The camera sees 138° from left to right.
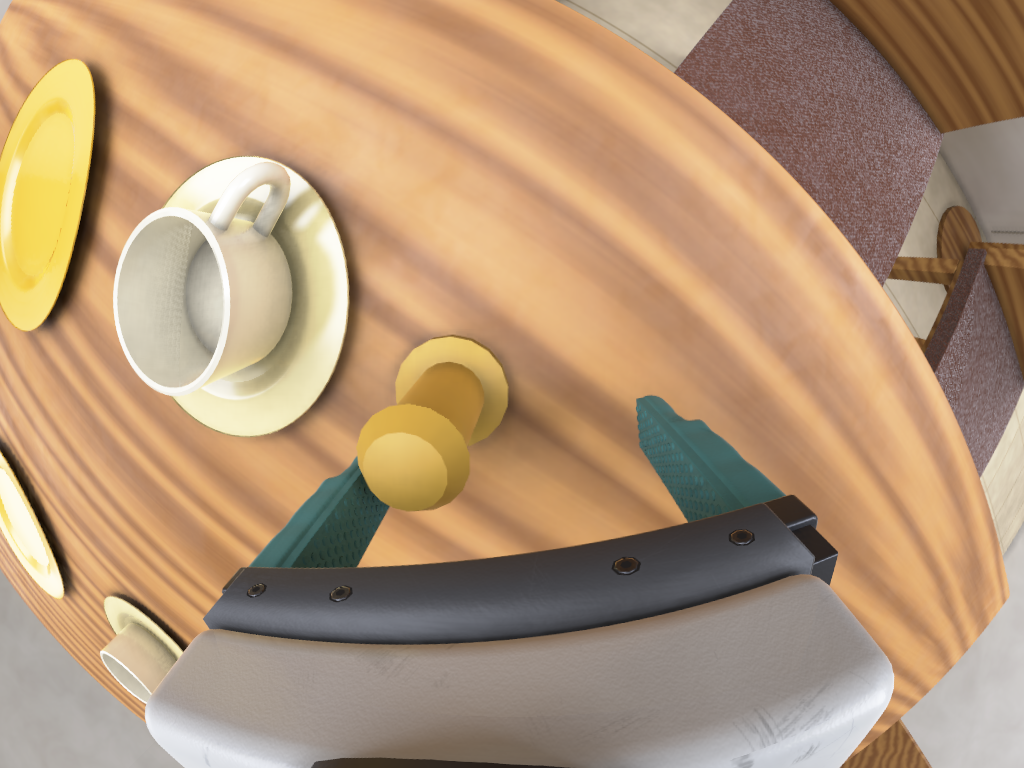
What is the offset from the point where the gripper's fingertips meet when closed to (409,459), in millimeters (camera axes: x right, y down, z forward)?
(-32, -4, -59)

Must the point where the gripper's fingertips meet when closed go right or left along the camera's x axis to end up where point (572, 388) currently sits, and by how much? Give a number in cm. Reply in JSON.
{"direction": "right", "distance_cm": 3.1}

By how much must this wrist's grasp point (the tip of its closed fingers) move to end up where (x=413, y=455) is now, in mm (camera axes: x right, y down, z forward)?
(-31, -5, -59)

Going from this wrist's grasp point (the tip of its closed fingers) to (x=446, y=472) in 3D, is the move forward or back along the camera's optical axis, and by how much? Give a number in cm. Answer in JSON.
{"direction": "back", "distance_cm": 5.6}

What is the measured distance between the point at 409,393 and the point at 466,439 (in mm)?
30

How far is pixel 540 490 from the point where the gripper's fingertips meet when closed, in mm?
67

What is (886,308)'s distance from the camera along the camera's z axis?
20.4cm

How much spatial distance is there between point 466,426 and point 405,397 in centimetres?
2.6

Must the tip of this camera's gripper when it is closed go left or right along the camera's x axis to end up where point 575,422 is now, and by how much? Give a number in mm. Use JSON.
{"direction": "right", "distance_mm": 34}

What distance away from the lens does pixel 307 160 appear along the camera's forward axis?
19.4 centimetres

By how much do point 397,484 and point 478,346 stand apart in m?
0.10

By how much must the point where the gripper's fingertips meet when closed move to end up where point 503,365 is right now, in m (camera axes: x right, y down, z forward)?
(-0.005, -0.037, 0.037)

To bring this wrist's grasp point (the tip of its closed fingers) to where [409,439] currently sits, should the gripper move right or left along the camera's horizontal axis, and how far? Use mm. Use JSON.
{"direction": "left", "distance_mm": 32}

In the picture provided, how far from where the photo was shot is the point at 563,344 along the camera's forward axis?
218mm

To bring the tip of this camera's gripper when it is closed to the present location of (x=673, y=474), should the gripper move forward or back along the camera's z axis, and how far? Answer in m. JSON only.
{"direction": "back", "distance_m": 0.050}

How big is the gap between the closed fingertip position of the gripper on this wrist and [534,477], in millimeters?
60

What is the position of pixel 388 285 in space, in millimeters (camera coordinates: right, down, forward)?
(-65, -52, 212)

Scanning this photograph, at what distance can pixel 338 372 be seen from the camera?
0.22 meters

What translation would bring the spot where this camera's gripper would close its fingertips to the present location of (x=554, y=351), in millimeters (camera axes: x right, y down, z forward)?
(21, -44, 35)

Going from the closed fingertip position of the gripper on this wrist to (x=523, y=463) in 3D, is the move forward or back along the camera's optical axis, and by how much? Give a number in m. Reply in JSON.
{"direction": "forward", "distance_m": 0.051}
